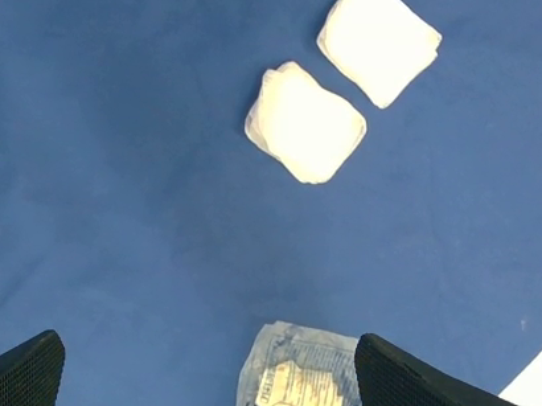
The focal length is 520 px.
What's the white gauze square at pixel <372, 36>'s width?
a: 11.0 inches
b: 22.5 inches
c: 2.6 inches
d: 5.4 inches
c
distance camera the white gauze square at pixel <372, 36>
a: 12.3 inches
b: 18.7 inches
a
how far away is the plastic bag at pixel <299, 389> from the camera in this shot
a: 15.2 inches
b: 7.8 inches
a
